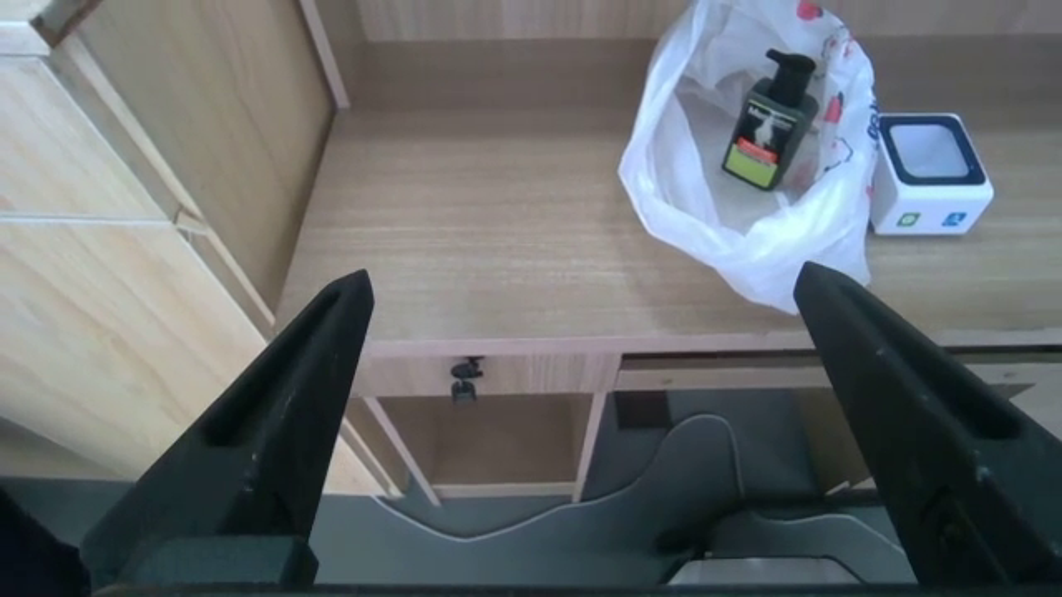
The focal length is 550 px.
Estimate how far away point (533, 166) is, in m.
0.604
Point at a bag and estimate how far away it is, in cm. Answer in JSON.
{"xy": [684, 189], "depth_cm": 54.7}
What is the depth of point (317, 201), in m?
0.573
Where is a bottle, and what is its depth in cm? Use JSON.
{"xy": [780, 108], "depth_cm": 51.4}
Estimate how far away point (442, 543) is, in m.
1.050
